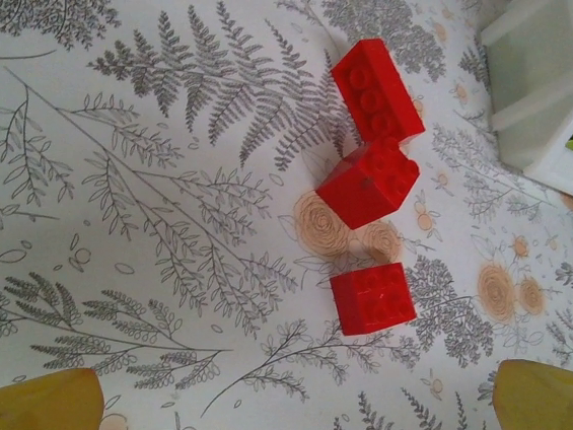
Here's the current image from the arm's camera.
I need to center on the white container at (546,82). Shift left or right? Right, as far as I can tell.
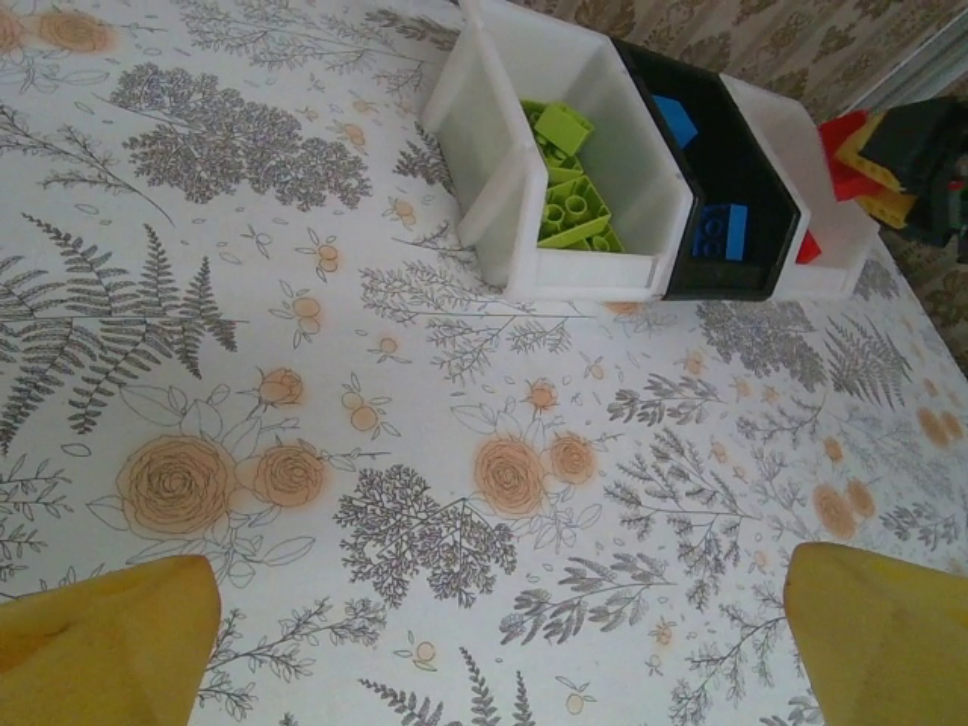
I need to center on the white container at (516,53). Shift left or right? Right, as far as I can tell.
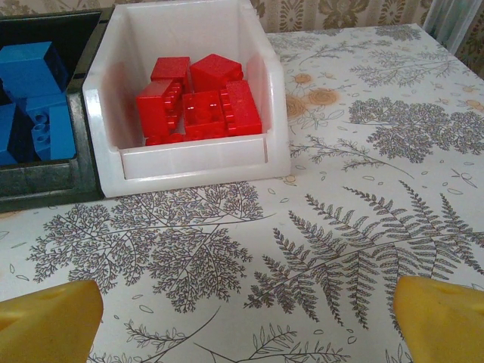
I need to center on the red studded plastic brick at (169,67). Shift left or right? Left, as far as I can tell.
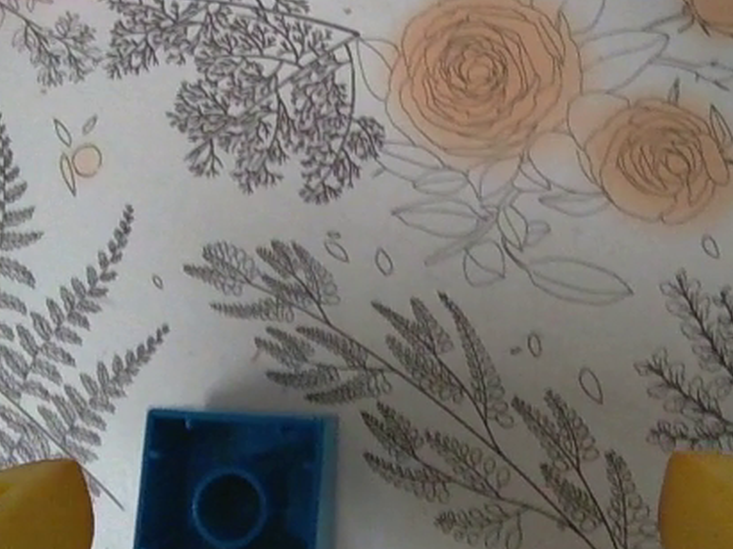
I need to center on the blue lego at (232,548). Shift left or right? Left, as far as I can tell.
